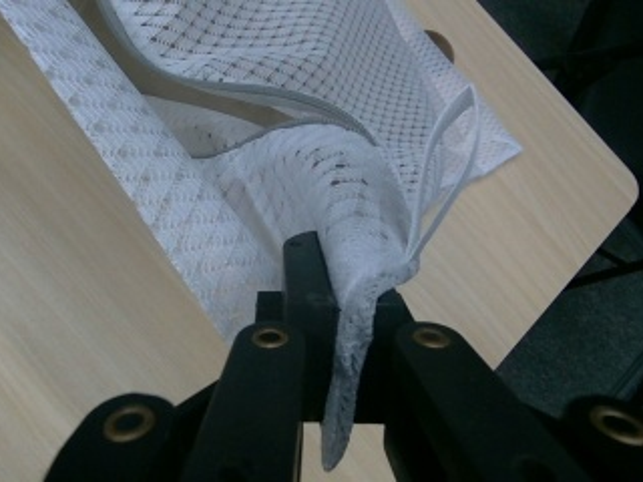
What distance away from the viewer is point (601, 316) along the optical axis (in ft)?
3.782

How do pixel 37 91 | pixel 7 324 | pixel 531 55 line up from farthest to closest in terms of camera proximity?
1. pixel 531 55
2. pixel 37 91
3. pixel 7 324

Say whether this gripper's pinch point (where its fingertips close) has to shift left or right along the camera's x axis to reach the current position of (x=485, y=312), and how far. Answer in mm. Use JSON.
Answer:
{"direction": "right", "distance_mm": 145}

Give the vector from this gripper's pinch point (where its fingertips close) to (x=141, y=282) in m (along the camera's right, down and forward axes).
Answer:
(-0.140, 0.026, 0.218)

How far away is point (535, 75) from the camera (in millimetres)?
463

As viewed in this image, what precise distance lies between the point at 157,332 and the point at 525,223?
1.128ft

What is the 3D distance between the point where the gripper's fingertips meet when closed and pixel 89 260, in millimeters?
276

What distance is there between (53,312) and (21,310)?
0.90 inches

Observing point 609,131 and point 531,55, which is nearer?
point 609,131

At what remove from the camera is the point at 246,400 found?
5.7 cm

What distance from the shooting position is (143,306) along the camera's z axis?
0.328 metres

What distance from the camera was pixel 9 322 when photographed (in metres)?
0.303

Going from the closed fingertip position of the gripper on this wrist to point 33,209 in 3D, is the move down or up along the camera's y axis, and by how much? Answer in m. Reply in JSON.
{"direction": "up", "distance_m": 0.031}

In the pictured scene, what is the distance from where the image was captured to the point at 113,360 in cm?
31.7

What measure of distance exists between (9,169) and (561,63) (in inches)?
32.09

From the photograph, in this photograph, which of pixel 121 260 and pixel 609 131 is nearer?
pixel 121 260

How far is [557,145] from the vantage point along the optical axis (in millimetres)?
453

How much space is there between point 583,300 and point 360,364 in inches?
49.34

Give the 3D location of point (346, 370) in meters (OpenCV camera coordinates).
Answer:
(0.004, 0.024, 0.080)

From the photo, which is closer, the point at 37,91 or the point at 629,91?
the point at 37,91

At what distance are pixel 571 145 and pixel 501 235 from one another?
0.129 m

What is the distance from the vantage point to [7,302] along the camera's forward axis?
305 mm

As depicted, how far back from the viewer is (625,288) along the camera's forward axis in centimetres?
118.6

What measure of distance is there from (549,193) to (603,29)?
0.535 m

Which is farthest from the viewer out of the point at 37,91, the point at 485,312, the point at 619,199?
the point at 619,199

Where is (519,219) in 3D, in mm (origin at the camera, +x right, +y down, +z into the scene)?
(185, -20, 427)

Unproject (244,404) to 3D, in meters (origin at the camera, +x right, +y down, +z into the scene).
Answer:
(-0.010, 0.021, 0.056)
